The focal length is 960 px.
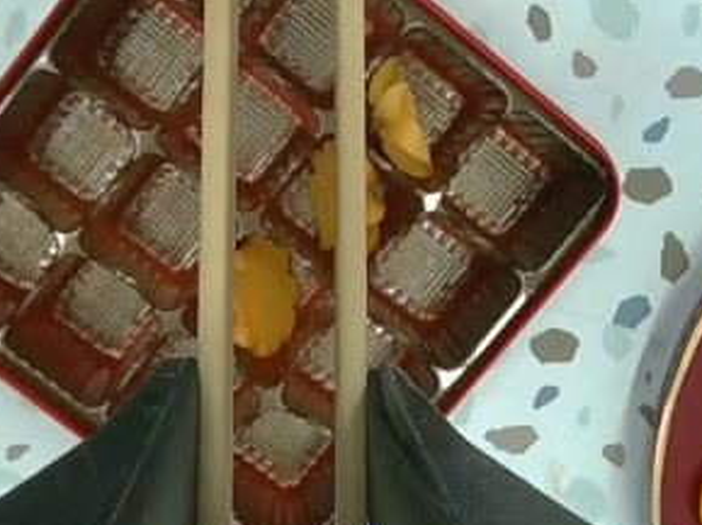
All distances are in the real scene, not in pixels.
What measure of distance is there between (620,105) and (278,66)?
130mm

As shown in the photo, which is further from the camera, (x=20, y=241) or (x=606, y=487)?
(x=606, y=487)

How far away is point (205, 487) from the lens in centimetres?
9.4

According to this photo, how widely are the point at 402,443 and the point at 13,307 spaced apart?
0.264m

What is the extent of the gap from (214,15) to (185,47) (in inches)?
8.01

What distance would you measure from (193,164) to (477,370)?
0.418 ft

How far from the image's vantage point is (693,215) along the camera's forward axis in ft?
1.232

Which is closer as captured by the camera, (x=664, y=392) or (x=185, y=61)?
(x=185, y=61)

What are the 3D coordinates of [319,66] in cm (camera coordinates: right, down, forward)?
(-1.2, -7.1, 34.9)

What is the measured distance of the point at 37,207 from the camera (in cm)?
35.1

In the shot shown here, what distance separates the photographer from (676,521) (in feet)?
1.277

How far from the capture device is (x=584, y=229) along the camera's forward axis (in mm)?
322

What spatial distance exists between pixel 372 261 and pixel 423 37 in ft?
0.267

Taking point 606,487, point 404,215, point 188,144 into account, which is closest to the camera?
point 404,215

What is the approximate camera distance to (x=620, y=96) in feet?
1.202

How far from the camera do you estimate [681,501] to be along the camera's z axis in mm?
388

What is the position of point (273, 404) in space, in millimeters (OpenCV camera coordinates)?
(-29, 52, 351)

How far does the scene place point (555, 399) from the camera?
0.384 metres

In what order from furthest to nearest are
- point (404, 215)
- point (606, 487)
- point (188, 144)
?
1. point (606, 487)
2. point (188, 144)
3. point (404, 215)

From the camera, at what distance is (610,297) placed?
37.9 centimetres

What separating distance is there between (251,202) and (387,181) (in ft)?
0.180

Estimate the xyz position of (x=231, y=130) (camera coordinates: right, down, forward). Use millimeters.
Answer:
(-19, -21, 149)

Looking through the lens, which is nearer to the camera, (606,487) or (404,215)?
(404,215)
